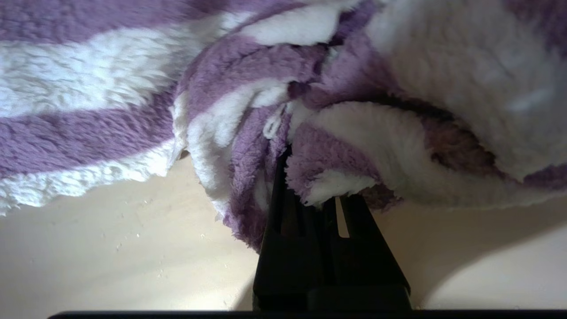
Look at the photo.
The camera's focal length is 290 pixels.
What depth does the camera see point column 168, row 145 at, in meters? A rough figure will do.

~0.14m

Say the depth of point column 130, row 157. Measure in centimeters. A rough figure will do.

~14cm

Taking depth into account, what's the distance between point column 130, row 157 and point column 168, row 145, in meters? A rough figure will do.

~0.02m

